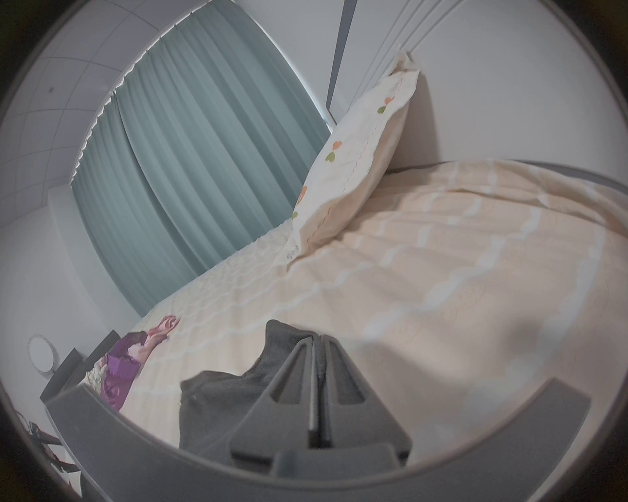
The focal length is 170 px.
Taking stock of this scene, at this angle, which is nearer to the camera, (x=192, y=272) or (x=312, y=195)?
(x=312, y=195)

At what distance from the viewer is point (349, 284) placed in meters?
0.170

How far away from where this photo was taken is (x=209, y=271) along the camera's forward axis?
962 millimetres

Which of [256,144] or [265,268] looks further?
[256,144]

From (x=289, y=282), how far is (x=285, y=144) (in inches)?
47.09

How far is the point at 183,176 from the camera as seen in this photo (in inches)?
44.14

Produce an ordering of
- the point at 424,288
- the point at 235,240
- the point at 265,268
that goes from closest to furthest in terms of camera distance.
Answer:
the point at 424,288 → the point at 265,268 → the point at 235,240

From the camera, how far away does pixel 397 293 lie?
0.418ft

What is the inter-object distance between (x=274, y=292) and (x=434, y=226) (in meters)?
0.225

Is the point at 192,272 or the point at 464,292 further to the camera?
the point at 192,272

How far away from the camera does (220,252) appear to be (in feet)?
4.530

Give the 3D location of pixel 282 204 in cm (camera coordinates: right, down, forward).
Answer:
(-23.3, -35.6, 125.9)

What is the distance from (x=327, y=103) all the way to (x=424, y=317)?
3.198 feet

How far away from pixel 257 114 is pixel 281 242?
3.755 ft

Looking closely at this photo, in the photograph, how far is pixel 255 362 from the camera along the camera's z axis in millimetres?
134

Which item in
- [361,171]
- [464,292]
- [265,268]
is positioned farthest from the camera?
[265,268]

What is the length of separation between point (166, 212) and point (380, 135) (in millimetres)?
1753

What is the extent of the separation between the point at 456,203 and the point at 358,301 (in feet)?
0.633

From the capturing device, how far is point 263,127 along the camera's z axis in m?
1.037

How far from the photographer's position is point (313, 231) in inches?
10.88

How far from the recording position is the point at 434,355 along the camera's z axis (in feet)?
0.240

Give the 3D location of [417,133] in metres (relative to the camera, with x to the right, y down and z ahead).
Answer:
(0.224, -0.252, 0.282)

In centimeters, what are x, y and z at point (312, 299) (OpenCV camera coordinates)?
(-0.1, 5.2, 18.0)
